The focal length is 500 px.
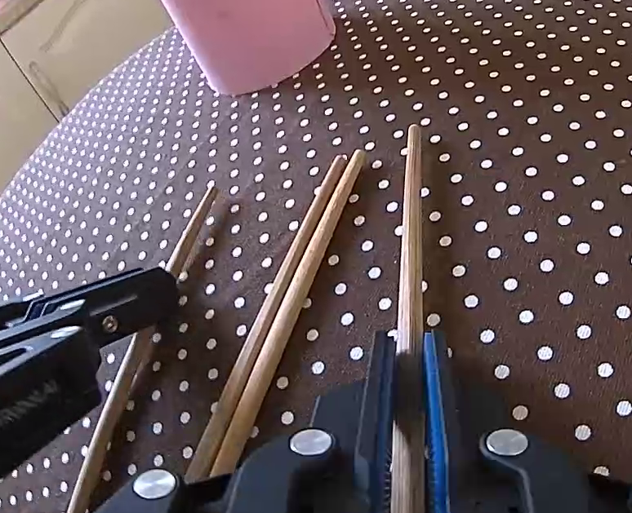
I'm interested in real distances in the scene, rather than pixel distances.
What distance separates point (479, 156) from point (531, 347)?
2.95 inches

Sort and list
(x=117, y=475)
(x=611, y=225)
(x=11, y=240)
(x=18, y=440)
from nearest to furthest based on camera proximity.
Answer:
(x=18, y=440) < (x=611, y=225) < (x=117, y=475) < (x=11, y=240)

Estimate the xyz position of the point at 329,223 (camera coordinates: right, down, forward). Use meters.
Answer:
(0.005, -0.011, 0.171)

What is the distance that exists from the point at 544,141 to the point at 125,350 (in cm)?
17.2

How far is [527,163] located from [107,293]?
14.6 centimetres

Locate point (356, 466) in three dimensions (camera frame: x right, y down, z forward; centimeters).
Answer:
(0.6, 3.5, 7.8)

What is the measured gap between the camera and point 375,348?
0.113m

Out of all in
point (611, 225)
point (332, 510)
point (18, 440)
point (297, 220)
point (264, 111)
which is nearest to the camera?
point (332, 510)

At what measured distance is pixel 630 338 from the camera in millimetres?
109

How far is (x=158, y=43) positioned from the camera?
38.5 centimetres

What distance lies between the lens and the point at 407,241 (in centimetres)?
15.2

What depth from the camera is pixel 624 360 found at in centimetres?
10.6

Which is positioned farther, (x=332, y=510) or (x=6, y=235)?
(x=6, y=235)

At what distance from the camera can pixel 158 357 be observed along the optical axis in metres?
0.173

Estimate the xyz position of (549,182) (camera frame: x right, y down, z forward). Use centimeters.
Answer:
(7.4, -2.4, 14.8)

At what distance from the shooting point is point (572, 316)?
120 mm

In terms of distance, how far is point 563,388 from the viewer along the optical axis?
0.110 m

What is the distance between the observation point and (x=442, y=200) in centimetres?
16.2

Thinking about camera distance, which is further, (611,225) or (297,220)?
(297,220)

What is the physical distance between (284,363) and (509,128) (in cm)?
11.3

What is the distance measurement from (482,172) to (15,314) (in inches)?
6.71

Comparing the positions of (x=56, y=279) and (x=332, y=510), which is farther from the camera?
(x=56, y=279)

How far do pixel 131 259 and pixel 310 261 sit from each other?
9.4 cm
